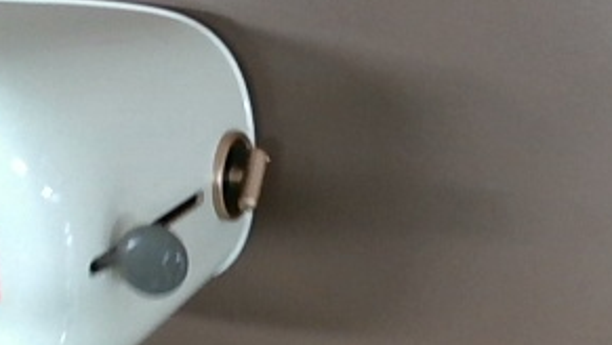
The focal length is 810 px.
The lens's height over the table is 36 cm.
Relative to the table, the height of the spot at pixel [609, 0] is 0 cm.
